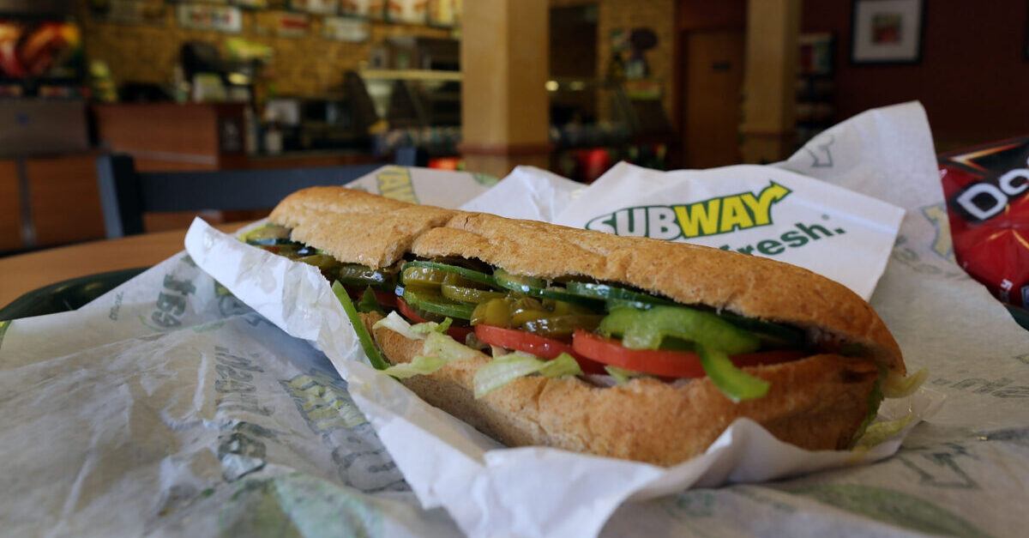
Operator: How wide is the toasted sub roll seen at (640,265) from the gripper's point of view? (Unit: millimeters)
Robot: Just about 77 mm.
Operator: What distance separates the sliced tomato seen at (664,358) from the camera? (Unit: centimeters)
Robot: Close to 34.5 cm.
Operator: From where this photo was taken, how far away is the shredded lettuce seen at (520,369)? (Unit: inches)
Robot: 14.8 in.
